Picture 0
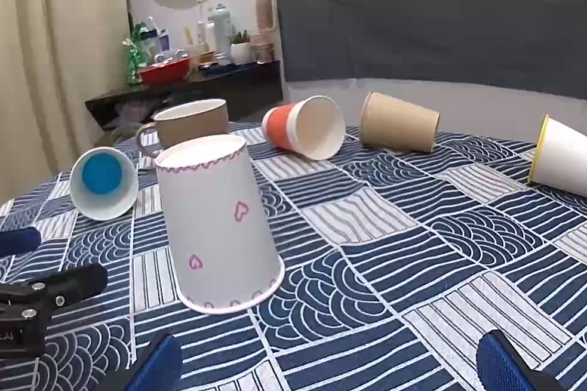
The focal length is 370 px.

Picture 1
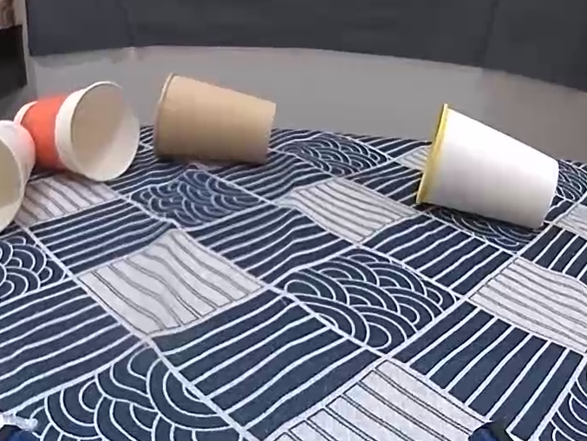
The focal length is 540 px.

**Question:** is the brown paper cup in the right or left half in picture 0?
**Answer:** right

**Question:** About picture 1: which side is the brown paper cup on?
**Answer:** left

